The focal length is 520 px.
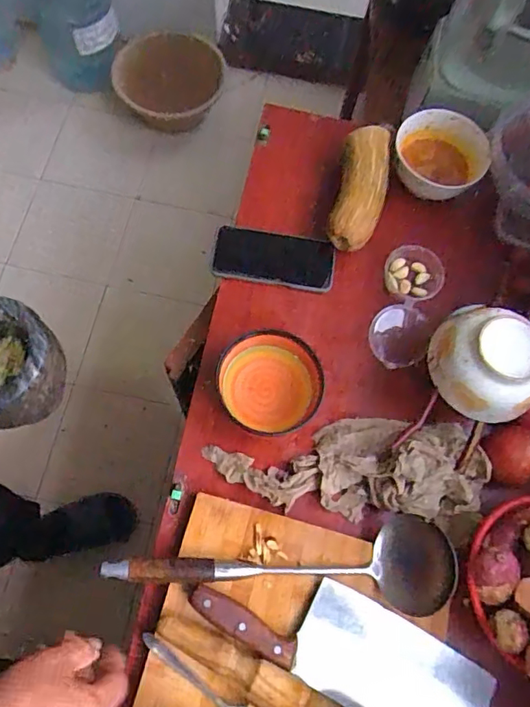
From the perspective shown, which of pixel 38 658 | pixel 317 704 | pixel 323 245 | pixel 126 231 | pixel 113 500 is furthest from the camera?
pixel 126 231

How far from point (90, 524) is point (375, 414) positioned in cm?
89.9

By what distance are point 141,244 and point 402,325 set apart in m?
1.179

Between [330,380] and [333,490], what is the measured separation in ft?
0.478

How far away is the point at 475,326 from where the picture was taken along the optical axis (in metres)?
0.561

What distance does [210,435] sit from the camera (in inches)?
25.40

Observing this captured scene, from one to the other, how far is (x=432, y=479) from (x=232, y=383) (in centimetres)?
25.8

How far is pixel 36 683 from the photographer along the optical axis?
0.368m

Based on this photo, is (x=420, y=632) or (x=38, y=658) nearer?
(x=38, y=658)

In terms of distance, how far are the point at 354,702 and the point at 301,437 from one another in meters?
0.280

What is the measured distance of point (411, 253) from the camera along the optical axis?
2.372 feet

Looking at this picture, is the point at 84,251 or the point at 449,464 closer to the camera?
the point at 449,464

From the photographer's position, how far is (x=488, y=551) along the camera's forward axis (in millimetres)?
535

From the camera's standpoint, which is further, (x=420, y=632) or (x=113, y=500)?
(x=113, y=500)

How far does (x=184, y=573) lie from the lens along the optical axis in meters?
0.547

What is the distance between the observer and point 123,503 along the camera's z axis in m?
1.310

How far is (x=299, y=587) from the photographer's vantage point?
571 mm

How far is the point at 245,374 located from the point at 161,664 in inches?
12.77

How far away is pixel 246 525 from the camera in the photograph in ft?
1.912

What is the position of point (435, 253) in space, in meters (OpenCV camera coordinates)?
(0.236, -0.139, 0.725)

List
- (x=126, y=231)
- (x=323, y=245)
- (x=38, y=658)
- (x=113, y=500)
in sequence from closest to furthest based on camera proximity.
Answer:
(x=38, y=658) → (x=323, y=245) → (x=113, y=500) → (x=126, y=231)

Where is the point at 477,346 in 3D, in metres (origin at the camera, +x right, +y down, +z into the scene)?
(0.222, -0.007, 0.545)

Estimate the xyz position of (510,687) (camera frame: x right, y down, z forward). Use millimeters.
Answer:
(301, 411, 647)
